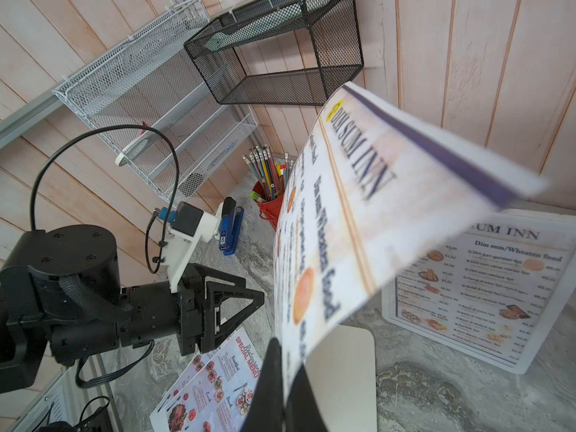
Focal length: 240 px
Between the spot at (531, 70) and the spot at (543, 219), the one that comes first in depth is the spot at (543, 219).
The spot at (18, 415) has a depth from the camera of twenty-four inches.
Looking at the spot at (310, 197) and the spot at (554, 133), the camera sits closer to the spot at (310, 197).
